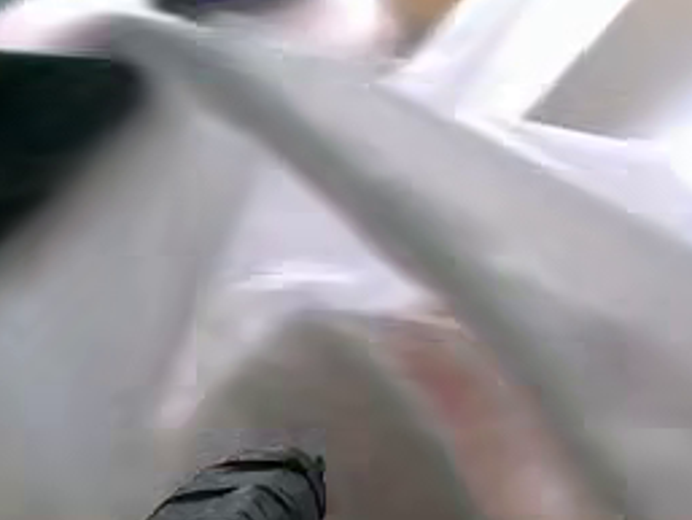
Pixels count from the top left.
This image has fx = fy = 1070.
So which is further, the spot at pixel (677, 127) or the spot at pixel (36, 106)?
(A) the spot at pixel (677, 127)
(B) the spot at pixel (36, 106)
(A) the spot at pixel (677, 127)

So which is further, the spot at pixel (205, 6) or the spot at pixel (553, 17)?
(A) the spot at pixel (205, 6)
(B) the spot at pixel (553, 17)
(A) the spot at pixel (205, 6)

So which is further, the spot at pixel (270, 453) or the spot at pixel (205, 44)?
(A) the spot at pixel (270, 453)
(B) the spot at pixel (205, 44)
(B) the spot at pixel (205, 44)

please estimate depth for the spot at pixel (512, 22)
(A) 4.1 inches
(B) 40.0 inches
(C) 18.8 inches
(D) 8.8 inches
(C) 18.8 inches

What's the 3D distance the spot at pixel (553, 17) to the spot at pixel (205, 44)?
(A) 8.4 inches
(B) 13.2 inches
(B) 13.2 inches

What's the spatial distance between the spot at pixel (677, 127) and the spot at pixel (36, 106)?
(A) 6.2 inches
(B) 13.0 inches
(B) 13.0 inches

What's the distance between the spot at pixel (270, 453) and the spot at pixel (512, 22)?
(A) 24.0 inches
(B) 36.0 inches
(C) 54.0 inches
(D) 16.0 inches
(D) 16.0 inches

